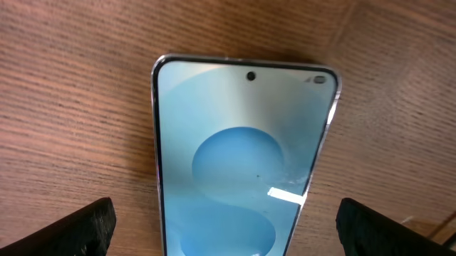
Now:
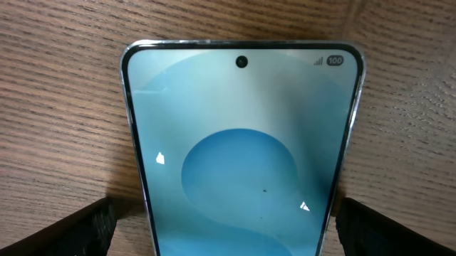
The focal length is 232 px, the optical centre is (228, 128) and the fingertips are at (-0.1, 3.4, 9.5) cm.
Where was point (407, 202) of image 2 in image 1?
[362, 185]
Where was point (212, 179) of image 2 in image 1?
[216, 166]
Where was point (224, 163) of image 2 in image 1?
[227, 154]
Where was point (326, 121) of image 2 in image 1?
[309, 124]
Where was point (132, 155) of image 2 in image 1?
[148, 145]
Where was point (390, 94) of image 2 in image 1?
[355, 105]
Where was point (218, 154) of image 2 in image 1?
[223, 146]
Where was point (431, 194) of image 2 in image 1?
[378, 180]
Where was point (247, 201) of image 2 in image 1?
[242, 184]
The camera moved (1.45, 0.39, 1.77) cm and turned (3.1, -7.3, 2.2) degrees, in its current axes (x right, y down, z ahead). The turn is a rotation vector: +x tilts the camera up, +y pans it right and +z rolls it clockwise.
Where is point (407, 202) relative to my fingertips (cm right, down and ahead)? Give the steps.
Match in image 1: (362, 185)
Lens distortion: small
Corrected for the turn = (362, 185) rotated by (-3.1, 7.3, -2.2) degrees = (410, 198)
Shift in y = 198 - 202 = -4 px, too small to triangulate
Depth by eye ~ 9.8 cm
Right of the camera = (x - centre x) * depth / focal length = (407 - 228) * 9.8 / 232 = 7.6 cm
Down from the camera = (y - centre y) * depth / focal length = (202 - 128) * 9.8 / 232 = 3.1 cm
From the fingertips = (right, down, depth) - fingertips = (7.6, 3.1, 9.8) - (-0.1, 3.4, 9.5) = (7.7, -0.3, 0.3) cm
Between the fingers? no
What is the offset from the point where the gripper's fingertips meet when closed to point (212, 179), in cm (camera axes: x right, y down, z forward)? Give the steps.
Match in image 1: (216, 166)
Lens distortion: small
Corrected for the turn = (216, 166) rotated by (-3.1, 7.3, -2.2) degrees = (247, 179)
Shift in x = 247 - 212 = 35 px
Pixels from centre = 247 - 228 = 19 px
Depth = (focal length * move right - pixels from centre * move ahead) / shift = (232 * 1.45 - 19 * 1.77) / 35 = (336.4 - 33.63) / 35 = 302.77 / 35 = 8.7 cm
Right of the camera = (x - centre x) * depth / focal length = (212 - 228) * 8.7 / 232 = -0.6 cm
Down from the camera = (y - centre y) * depth / focal length = (179 - 128) * 8.7 / 232 = 1.9 cm
From the fingertips = (right, down, depth) - fingertips = (-0.6, 1.9, 8.7) - (-0.1, 3.4, 9.5) = (-0.5, -1.5, -0.8) cm
Between the fingers? maybe
